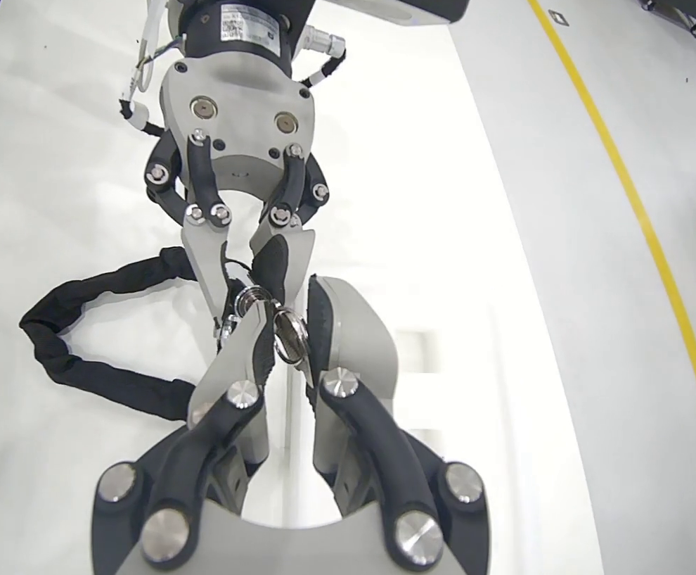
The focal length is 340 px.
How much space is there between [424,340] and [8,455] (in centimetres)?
35.6

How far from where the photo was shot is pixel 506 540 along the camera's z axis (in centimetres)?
28.5

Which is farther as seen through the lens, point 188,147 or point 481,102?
point 481,102

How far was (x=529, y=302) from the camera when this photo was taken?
414mm

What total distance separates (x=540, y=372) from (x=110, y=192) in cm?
48.6

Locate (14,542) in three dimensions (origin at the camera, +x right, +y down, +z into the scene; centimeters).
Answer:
(-24.7, 19.0, 19.6)

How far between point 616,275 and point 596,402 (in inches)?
21.49

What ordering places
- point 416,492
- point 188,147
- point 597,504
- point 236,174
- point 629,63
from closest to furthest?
point 416,492 < point 188,147 < point 236,174 < point 597,504 < point 629,63

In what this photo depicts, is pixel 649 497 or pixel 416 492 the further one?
pixel 649 497

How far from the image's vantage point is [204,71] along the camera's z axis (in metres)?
0.160

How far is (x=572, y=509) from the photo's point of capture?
34.1 centimetres

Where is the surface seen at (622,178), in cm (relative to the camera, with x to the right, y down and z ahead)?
(127.4, -50.5, 166.2)

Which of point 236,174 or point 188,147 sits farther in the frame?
point 236,174

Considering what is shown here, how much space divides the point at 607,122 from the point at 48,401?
238.5 cm

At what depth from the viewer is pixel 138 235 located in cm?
29.7

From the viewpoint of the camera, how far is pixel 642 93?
2059mm

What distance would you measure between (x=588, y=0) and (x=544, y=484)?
3.262 metres

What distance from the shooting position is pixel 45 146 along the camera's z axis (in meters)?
0.296

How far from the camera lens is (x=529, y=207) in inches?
54.73

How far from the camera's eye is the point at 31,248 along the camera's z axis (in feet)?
0.865

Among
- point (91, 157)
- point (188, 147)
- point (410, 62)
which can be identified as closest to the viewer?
point (188, 147)

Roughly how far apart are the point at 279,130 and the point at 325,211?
18.9cm

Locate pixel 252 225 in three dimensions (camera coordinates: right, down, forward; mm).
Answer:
(-98, -61, 334)
